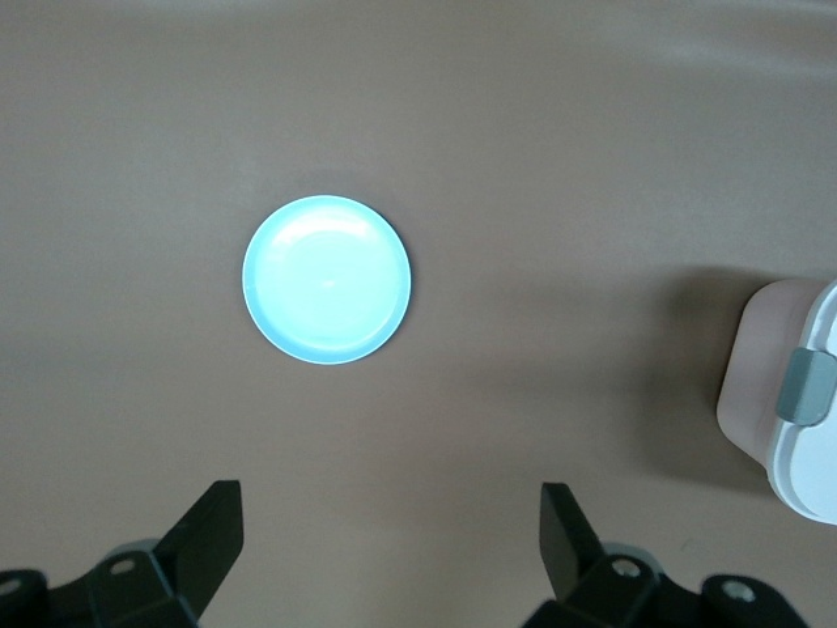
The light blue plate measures 18.7 centimetres across.
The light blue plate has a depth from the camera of 56.7 centimetres.
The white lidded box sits 42.9 centimetres from the camera.
